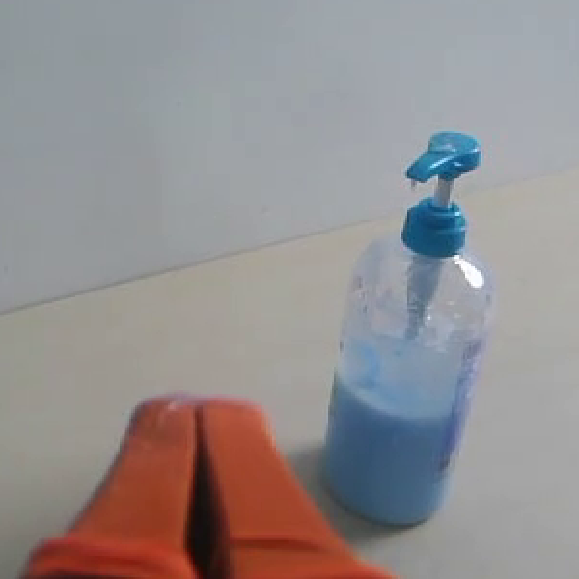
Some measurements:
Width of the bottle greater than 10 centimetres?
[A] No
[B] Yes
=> A
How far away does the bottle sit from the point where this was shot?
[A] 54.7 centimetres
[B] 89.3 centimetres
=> A
